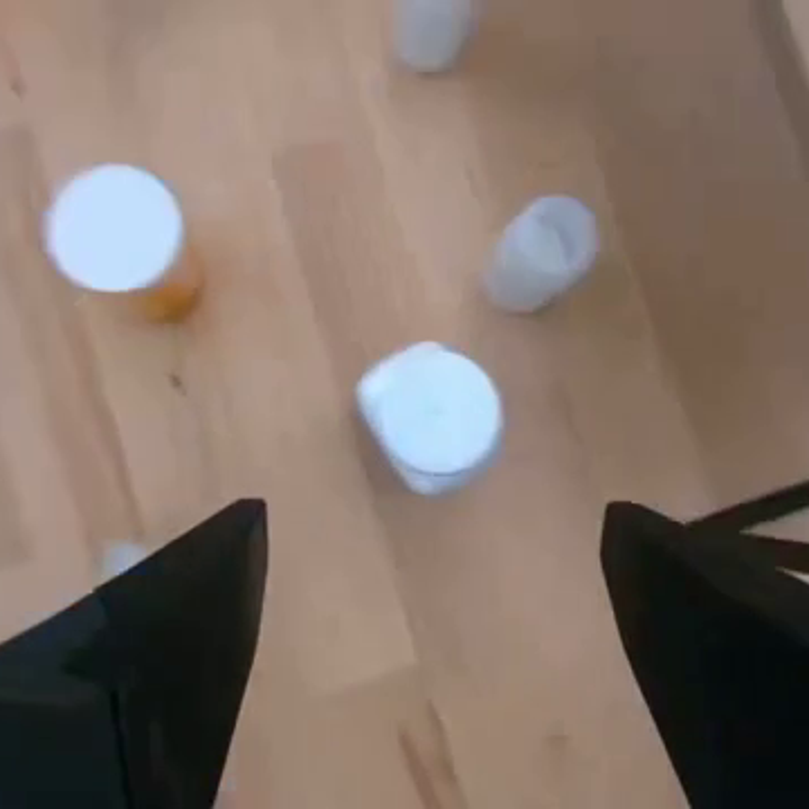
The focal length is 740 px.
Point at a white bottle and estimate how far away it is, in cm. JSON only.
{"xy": [428, 414], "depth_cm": 22.9}
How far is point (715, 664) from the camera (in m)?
0.080
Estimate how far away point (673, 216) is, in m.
0.326
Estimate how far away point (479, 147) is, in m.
0.323
